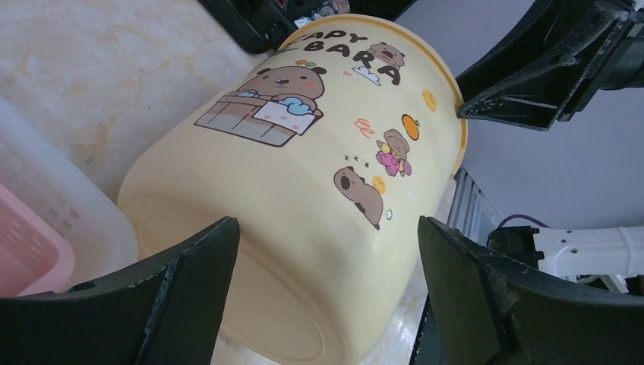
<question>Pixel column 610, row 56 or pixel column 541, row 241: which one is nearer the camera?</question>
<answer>Pixel column 610, row 56.</answer>
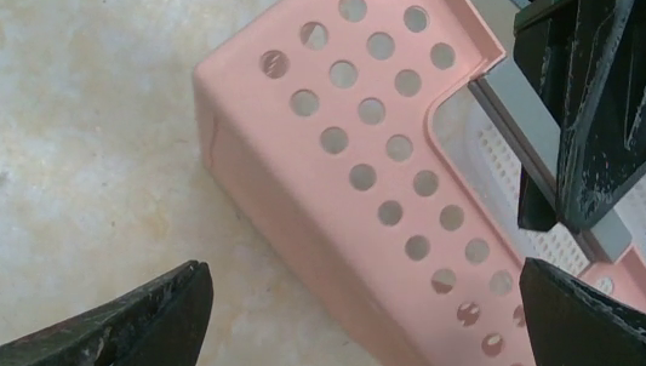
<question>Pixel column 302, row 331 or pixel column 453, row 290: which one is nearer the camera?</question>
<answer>Pixel column 453, row 290.</answer>
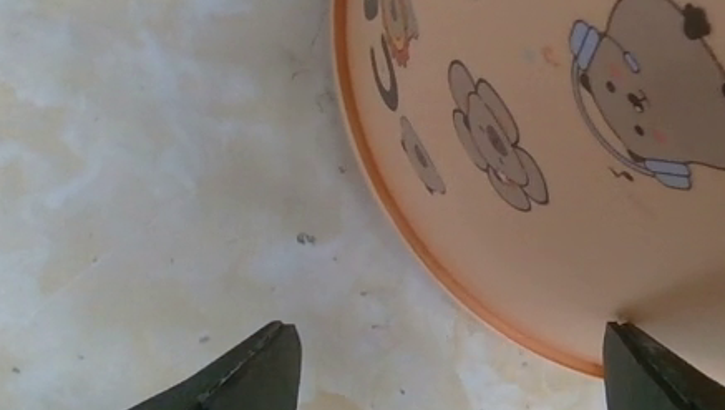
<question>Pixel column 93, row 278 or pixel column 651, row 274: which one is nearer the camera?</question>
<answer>Pixel column 651, row 274.</answer>
